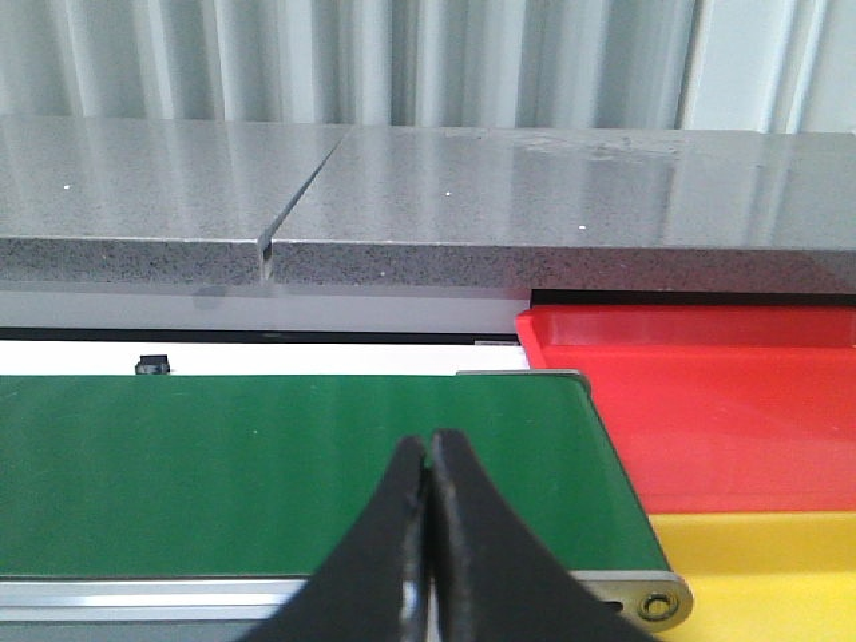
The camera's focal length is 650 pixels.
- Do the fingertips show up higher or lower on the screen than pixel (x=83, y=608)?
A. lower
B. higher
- B. higher
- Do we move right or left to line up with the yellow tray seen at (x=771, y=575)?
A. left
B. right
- B. right
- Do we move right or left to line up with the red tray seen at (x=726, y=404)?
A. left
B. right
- B. right
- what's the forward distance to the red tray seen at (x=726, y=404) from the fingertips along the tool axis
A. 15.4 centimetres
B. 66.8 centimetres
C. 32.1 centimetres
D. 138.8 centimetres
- C. 32.1 centimetres
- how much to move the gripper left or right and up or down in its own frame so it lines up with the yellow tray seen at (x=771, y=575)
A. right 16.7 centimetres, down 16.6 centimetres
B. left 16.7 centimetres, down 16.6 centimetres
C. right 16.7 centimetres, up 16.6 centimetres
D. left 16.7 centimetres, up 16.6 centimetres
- A. right 16.7 centimetres, down 16.6 centimetres
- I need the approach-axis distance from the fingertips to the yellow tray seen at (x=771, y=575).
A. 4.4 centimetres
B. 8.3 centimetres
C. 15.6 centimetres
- C. 15.6 centimetres
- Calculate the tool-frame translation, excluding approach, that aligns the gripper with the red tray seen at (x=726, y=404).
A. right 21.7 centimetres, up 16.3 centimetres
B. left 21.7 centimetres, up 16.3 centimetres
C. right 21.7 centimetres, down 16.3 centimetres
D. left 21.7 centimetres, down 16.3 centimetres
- C. right 21.7 centimetres, down 16.3 centimetres
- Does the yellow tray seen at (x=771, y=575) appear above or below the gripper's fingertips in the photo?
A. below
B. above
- A. below
